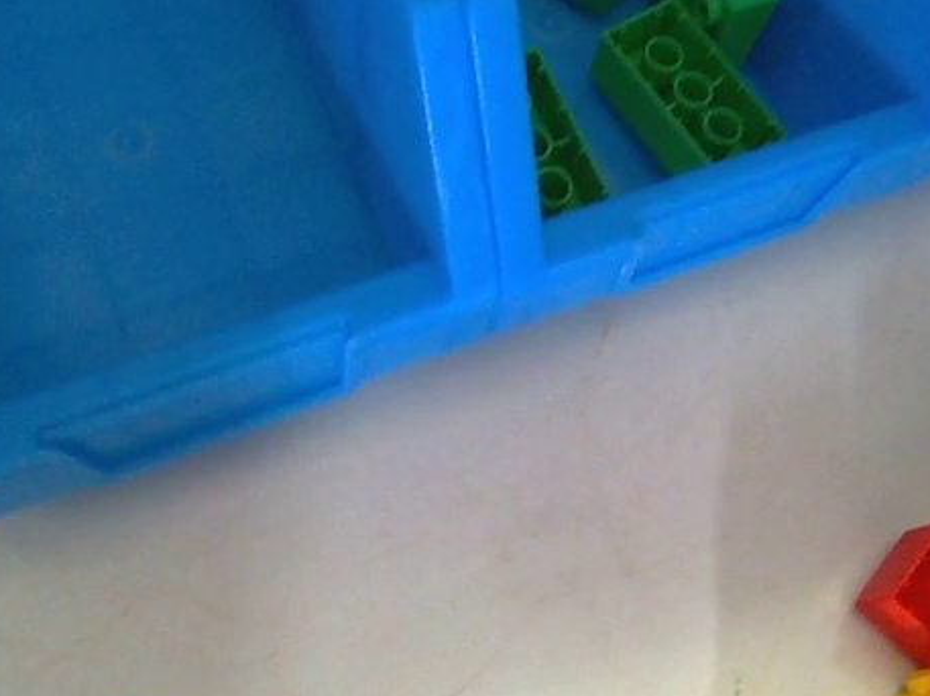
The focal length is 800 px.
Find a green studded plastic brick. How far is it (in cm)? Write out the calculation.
Location: (664, 76)
Edges: (637, 131), (727, 58)
Apparent span = √((727 - 637)² + (131 - 58)²) = 116 px
Actual span ≈ 3.7 cm
Distance = focal length × actual span / apparent span = 800 × 3.7 / 116 = 25.5 cm
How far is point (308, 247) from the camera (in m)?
0.254
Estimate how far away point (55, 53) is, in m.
0.262
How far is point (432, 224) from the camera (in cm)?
19.0
